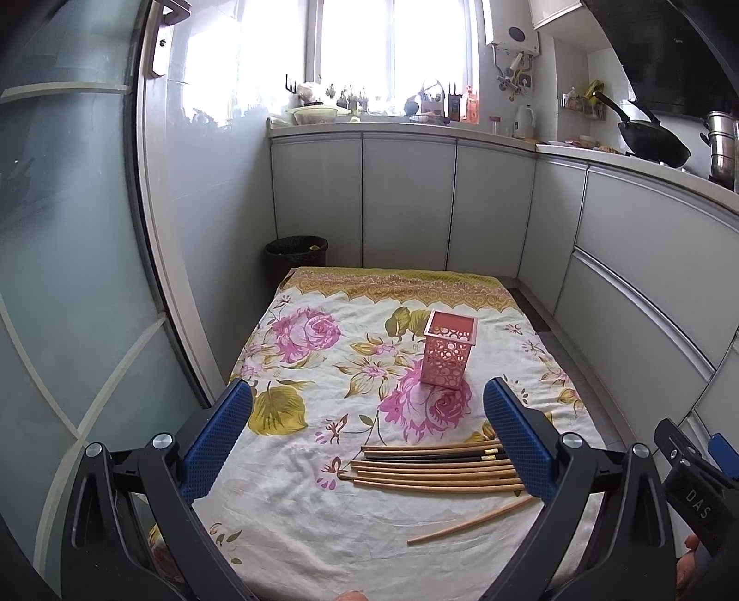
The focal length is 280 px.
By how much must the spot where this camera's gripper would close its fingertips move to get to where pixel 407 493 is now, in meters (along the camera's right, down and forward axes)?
(0.045, 0.194, 0.155)

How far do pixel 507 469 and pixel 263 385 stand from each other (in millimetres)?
389

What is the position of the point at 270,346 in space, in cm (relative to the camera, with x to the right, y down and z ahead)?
(-19.0, 8.3, 52.4)

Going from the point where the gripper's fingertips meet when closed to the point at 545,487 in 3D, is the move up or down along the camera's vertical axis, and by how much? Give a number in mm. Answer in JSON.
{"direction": "down", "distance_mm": 18}

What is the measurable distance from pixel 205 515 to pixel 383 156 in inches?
49.04

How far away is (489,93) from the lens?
1308 mm

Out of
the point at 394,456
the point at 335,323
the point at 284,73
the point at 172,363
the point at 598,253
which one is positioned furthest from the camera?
the point at 284,73

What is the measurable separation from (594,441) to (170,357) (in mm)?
716

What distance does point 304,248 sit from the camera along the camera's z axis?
1218mm

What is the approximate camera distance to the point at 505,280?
54.24 inches

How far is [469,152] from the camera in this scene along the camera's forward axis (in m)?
1.060

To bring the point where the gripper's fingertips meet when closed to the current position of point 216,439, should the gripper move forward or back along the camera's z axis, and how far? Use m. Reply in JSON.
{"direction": "back", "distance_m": 0.055}

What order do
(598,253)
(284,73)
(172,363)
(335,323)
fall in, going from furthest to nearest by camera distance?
(284,73) > (598,253) > (335,323) > (172,363)

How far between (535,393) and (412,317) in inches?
12.10

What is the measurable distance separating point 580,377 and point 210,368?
116.6cm

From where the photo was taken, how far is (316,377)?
0.461m

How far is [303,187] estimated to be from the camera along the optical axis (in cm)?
115.3

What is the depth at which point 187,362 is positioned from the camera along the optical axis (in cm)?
43.2

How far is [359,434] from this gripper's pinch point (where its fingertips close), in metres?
0.277

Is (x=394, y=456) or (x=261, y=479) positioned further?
(x=394, y=456)

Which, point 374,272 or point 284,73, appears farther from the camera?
point 284,73

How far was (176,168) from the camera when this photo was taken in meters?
0.495

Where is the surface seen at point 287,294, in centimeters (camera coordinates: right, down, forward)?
(-20.4, -2.1, 68.7)

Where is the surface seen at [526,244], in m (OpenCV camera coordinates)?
(0.780, -0.290, 1.248)

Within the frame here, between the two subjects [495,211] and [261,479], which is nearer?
[261,479]

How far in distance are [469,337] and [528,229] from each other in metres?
1.093

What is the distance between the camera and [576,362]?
2.853 ft
